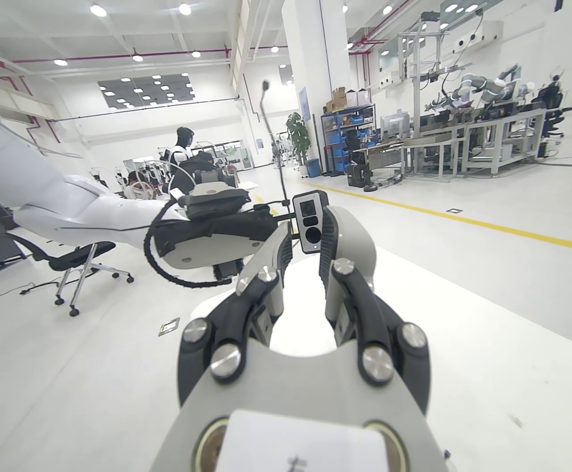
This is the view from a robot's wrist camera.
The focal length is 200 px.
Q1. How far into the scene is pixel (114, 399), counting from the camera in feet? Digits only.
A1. 3.8

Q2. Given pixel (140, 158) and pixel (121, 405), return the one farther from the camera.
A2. pixel (140, 158)

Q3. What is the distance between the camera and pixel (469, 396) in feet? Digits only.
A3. 0.9

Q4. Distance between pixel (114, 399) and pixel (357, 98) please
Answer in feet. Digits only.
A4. 17.9

